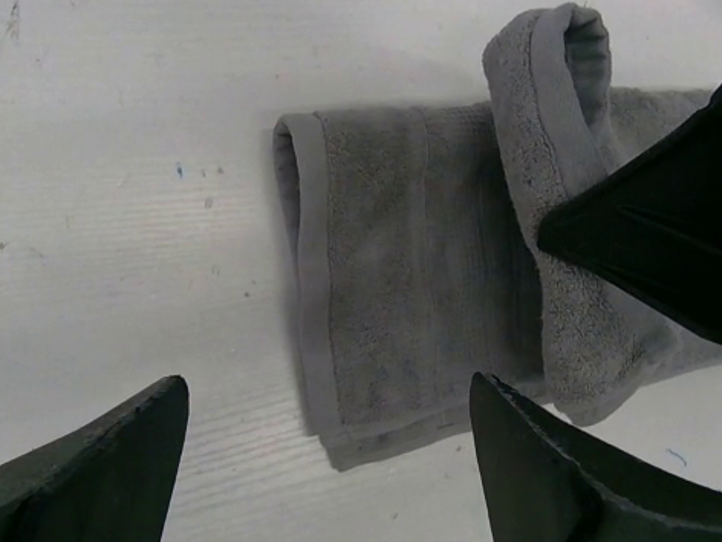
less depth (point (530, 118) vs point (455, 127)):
point (530, 118)
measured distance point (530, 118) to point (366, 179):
9 cm
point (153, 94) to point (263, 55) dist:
6 cm
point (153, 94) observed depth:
26 cm
